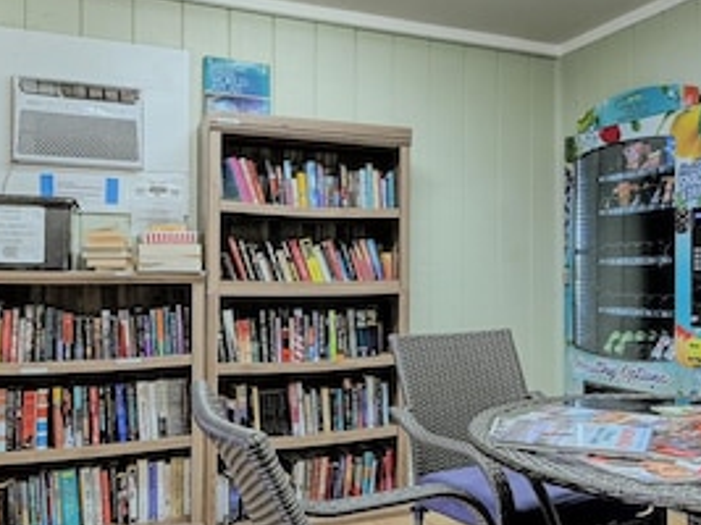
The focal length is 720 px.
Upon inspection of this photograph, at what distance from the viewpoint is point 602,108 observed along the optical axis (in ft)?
12.6

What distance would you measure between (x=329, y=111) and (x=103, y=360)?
165 cm

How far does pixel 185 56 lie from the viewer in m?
3.54

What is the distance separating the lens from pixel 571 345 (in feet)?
13.3

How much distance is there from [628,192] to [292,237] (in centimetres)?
174

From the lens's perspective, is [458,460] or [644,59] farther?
[644,59]

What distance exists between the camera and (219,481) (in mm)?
3303

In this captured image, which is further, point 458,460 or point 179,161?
point 179,161

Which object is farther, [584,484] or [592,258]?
[592,258]

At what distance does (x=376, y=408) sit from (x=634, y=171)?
5.84 feet

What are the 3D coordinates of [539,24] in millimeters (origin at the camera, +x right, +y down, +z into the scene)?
(1058, -1310, 3901)

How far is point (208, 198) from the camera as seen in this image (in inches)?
131

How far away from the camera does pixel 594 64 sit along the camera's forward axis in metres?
3.97

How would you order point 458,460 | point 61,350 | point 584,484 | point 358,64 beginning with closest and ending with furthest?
point 584,484
point 458,460
point 61,350
point 358,64

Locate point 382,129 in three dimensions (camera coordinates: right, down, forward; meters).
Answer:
(0.17, -0.64, 3.52)

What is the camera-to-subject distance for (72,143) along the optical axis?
11.0 ft

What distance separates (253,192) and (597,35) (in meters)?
2.12

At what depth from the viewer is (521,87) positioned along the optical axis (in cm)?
420

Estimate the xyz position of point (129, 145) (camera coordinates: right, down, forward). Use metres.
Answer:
(-0.99, -0.53, 3.43)

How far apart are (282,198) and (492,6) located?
145 cm

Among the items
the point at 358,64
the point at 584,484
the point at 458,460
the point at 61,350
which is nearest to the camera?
the point at 584,484

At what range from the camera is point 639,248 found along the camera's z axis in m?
3.51

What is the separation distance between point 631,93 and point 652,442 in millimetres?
2528
